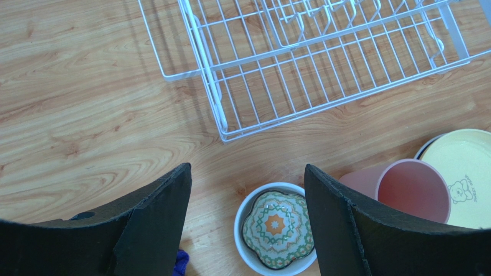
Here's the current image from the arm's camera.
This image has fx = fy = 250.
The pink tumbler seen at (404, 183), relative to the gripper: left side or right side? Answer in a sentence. In this image, the pink tumbler seen at (404, 183) sits on the gripper's right.
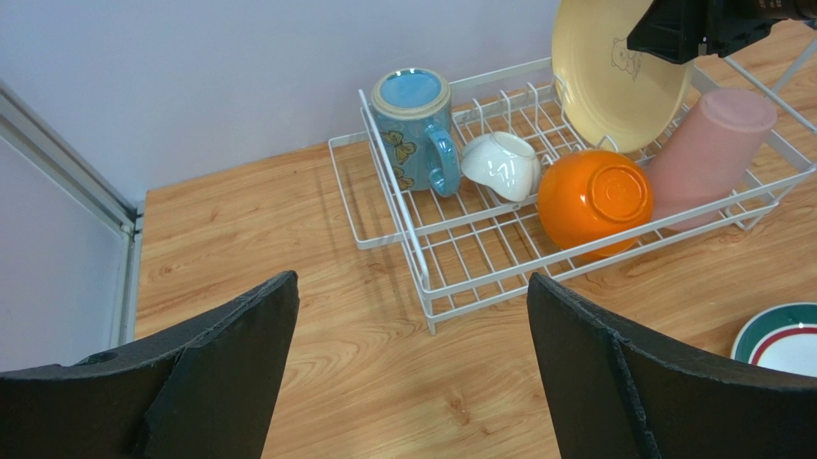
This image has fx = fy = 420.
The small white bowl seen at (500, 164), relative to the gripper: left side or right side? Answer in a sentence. In this image, the small white bowl seen at (500, 164) sits on the gripper's right.
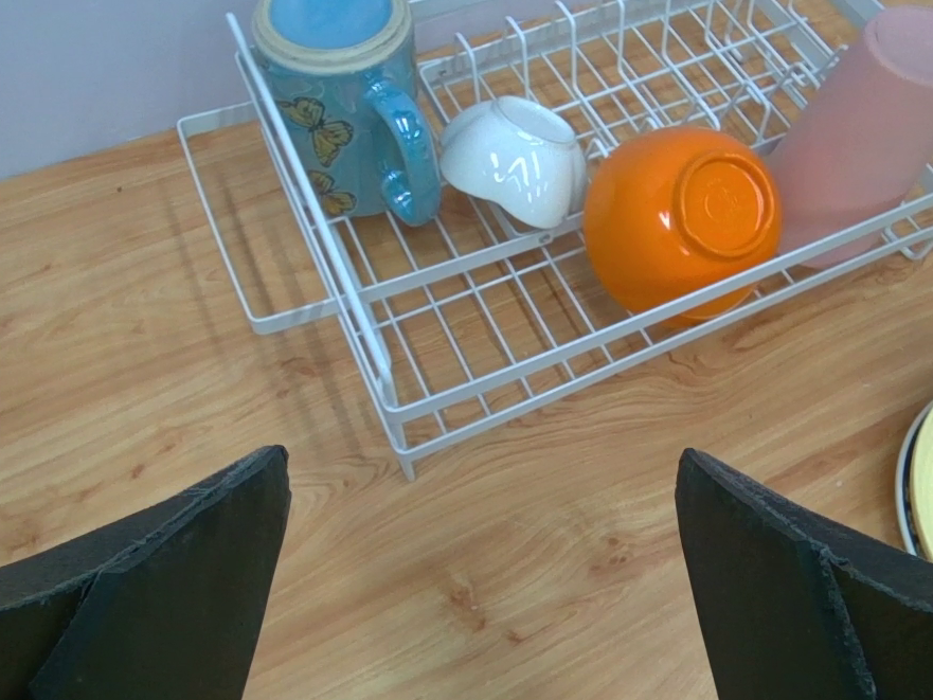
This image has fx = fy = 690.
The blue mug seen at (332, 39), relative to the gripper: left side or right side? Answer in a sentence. In this image, the blue mug seen at (332, 39) sits on the gripper's left.
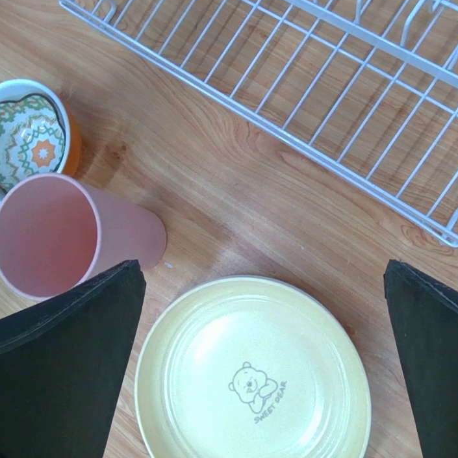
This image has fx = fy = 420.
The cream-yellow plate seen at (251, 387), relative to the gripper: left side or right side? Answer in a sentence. In this image, the cream-yellow plate seen at (251, 387) sits on the gripper's left.
